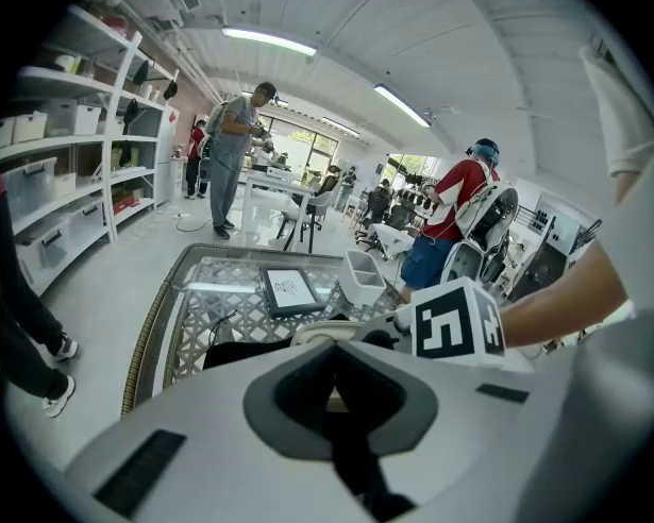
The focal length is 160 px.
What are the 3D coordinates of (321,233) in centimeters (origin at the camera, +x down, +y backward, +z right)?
(-51.3, -288.0, -9.8)

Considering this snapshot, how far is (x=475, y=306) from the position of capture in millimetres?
91

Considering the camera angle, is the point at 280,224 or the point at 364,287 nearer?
the point at 364,287

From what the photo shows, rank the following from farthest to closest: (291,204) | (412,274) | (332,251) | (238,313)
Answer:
(332,251) > (291,204) > (412,274) > (238,313)

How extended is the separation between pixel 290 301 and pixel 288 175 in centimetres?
140.9

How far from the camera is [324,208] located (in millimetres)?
1695

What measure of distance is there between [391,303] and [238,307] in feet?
1.36

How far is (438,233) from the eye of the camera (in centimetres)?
89.4

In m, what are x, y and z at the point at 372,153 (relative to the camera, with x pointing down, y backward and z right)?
(-3.467, -4.456, 1.456)

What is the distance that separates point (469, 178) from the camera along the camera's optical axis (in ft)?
2.28

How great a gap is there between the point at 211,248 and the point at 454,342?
511 millimetres

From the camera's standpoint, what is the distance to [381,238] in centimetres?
152.9

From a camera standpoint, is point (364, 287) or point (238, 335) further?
point (364, 287)

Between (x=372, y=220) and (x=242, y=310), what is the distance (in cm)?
308.1

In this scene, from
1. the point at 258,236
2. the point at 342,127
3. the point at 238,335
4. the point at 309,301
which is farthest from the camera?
the point at 342,127

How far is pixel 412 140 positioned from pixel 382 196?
215.1 cm

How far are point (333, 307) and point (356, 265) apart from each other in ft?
0.52

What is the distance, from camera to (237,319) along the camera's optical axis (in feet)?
0.86

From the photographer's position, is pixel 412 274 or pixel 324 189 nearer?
pixel 412 274

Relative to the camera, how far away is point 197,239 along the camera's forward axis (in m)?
1.47

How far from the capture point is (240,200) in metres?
3.14

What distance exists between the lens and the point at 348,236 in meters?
3.24

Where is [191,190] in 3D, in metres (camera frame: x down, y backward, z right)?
(-1.334, -2.363, -2.556)
